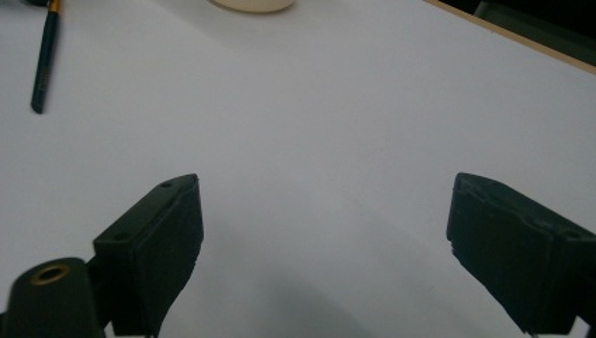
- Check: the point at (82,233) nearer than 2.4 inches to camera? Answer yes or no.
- no
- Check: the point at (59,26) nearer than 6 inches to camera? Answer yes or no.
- no
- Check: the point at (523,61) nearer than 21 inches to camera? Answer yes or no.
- yes
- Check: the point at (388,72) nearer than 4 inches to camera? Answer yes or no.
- no
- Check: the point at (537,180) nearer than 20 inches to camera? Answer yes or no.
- yes
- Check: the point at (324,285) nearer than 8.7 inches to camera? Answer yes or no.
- yes
